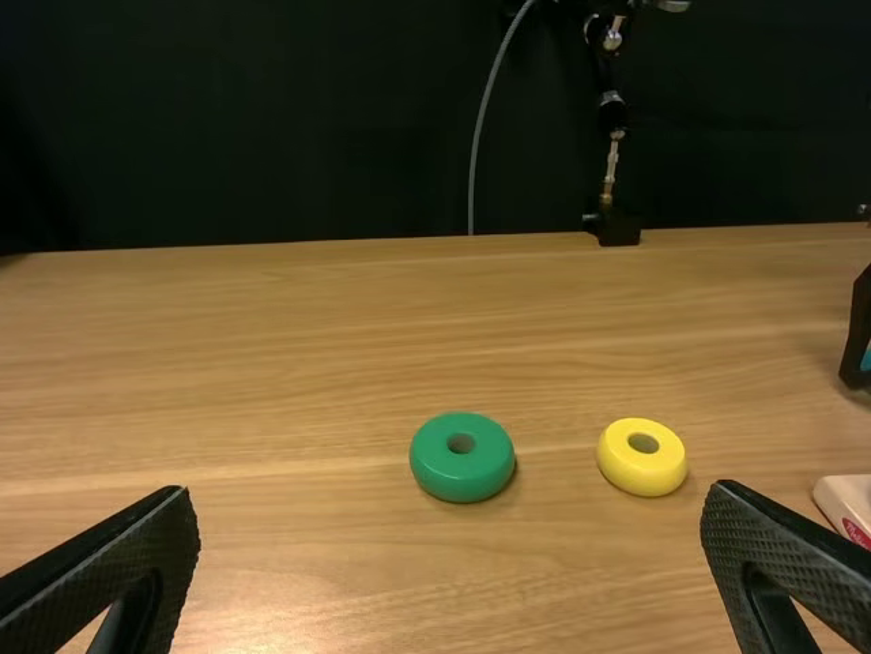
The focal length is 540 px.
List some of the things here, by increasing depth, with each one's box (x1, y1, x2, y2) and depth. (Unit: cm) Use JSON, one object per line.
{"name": "yellow ring", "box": [596, 418, 687, 497], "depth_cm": 28.3}
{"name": "green ring", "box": [410, 413, 516, 503], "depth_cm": 28.3}
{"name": "black plastic object", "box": [582, 207, 641, 247], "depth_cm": 57.9}

